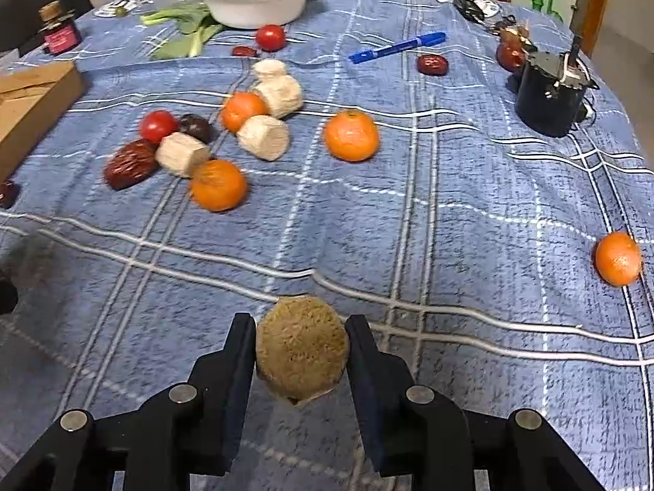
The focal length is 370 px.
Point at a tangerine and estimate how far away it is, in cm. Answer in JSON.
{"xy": [349, 135], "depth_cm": 22.3}
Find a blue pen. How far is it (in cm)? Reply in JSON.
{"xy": [428, 39], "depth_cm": 34.4}
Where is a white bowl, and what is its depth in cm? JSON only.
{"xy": [243, 12], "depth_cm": 35.4}
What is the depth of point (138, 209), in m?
0.228
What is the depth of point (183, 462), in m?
0.060
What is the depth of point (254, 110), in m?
0.247
